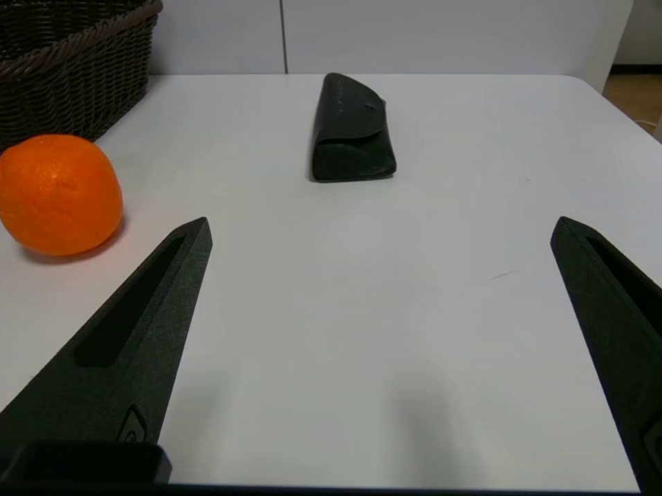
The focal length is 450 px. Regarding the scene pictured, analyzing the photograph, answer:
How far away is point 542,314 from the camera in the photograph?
0.848ft

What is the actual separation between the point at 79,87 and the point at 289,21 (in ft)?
0.991

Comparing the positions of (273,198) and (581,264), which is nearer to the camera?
(581,264)

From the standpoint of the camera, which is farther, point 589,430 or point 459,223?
point 459,223

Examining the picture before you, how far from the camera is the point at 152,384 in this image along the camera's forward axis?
0.095 meters

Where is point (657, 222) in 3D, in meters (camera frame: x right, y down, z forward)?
(0.247, -0.020, 0.331)

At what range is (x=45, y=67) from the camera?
1.190 ft

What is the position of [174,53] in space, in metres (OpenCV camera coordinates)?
(-0.220, -0.275, 0.639)

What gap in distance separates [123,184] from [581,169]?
409 mm

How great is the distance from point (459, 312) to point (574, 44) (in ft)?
1.699

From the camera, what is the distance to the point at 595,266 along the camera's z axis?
0.357ft

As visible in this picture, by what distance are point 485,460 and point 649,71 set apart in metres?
3.325

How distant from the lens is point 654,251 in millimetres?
303

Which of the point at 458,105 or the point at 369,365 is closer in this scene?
the point at 369,365

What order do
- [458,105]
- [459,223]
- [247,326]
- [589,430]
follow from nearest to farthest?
1. [589,430]
2. [247,326]
3. [459,223]
4. [458,105]

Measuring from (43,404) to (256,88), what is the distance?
572 mm

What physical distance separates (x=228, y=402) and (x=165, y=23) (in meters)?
0.577

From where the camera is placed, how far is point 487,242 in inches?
12.41

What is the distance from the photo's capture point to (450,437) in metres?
0.201

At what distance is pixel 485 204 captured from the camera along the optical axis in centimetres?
35.5

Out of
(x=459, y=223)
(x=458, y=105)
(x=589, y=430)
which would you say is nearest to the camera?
(x=589, y=430)

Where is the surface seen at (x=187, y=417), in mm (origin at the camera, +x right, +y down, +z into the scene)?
(-69, 82, 216)

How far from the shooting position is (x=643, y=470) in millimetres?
87
